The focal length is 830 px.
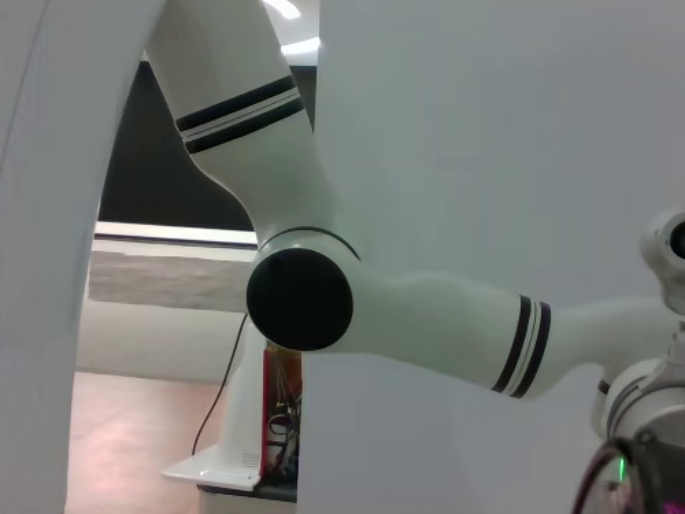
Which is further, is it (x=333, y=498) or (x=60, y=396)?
(x=333, y=498)

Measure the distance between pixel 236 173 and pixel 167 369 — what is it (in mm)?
2393

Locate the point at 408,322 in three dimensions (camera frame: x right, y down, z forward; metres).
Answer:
(0.037, 0.037, 0.466)

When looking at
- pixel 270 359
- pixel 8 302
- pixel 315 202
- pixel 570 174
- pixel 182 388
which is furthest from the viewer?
pixel 182 388

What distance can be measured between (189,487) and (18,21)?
206.4 centimetres

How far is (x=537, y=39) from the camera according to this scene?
0.68 metres

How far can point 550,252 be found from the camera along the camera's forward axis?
0.69m

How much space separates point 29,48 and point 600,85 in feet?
1.72

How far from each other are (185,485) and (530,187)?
68.14 inches

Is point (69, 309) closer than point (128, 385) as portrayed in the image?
Yes

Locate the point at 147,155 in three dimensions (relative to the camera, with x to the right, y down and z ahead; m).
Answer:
(-0.778, -0.405, 3.337)

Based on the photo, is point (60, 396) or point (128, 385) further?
point (128, 385)

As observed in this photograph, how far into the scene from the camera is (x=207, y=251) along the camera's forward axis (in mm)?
3434

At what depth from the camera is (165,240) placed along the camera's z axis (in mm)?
3503

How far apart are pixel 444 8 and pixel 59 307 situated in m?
0.50

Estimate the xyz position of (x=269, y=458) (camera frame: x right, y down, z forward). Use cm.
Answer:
(-15.1, 41.7, 173.1)

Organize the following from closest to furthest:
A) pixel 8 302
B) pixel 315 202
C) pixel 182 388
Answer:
pixel 8 302
pixel 315 202
pixel 182 388

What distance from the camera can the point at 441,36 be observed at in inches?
27.59

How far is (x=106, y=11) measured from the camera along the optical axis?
0.30 m

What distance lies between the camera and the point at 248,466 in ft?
5.78

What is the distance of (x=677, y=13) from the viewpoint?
0.66 metres

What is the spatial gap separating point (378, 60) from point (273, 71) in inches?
11.76

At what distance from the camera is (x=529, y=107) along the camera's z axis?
688 mm
